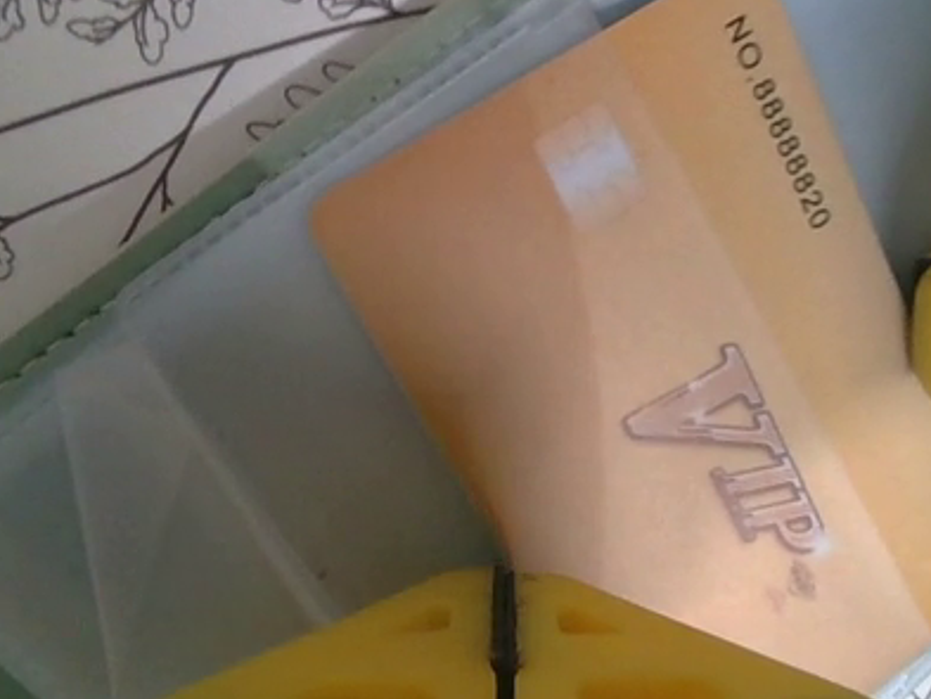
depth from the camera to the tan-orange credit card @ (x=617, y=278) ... 9.6cm.
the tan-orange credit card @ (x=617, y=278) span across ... 5.2cm.
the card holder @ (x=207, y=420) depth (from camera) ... 9.2cm.
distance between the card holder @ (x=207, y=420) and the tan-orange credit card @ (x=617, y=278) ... 4.4cm.
